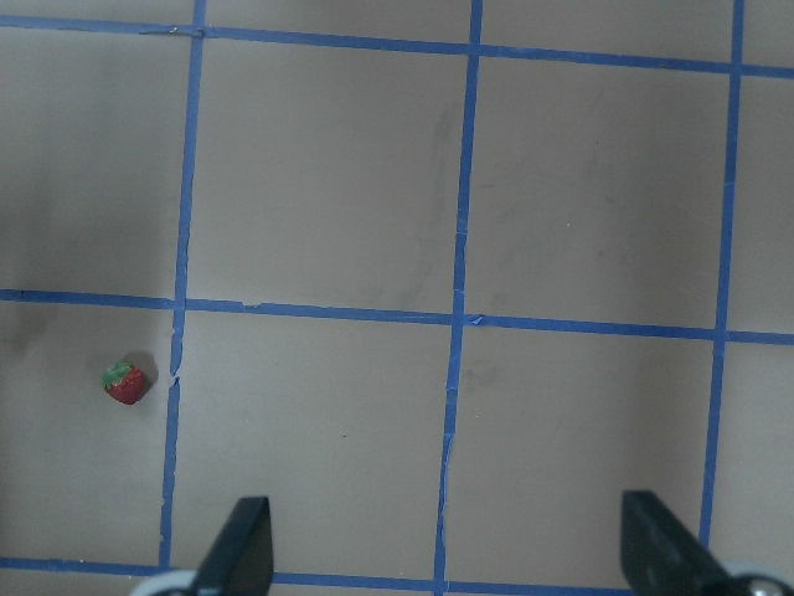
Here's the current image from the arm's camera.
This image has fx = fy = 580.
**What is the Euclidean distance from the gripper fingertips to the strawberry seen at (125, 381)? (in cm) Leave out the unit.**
39.2

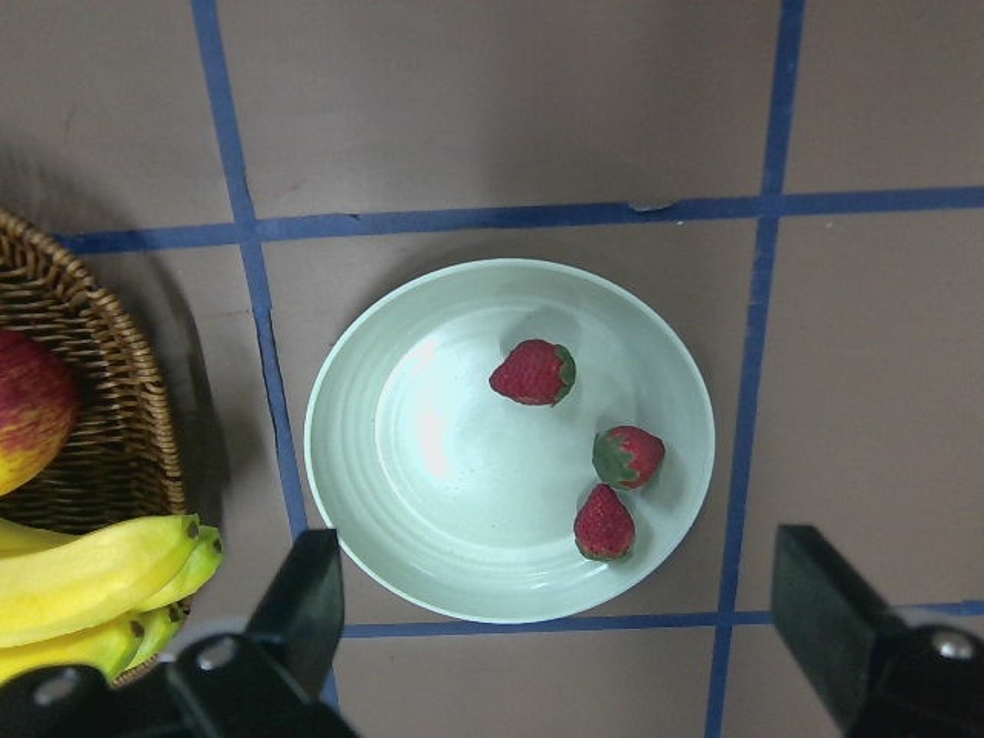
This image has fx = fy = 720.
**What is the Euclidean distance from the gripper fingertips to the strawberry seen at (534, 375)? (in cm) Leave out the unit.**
15.9

